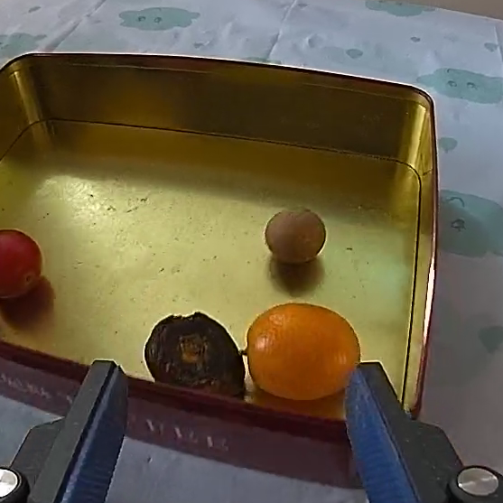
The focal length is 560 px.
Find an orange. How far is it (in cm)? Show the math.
Pixel: (301, 351)
Edge pixels: (246, 352), (358, 352)
Span in pixels = 358 - 246 = 112 px
Actual span ≈ 3.9 cm
Distance = focal length · actual span / span in pixels = 560 · 3.9 / 112 = 19.5 cm
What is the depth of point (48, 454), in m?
0.084
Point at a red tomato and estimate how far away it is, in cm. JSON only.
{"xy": [4, 261], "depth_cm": 22.3}
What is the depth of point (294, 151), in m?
0.296
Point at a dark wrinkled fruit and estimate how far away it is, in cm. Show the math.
Pixel: (190, 351)
Edge pixels: (146, 341), (242, 359)
Span in pixels = √((242 - 146)² + (359 - 341)²) = 98 px
Actual span ≈ 3.5 cm
Distance = focal length · actual span / span in pixels = 560 · 3.5 / 98 = 20.0 cm
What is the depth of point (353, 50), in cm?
37.7
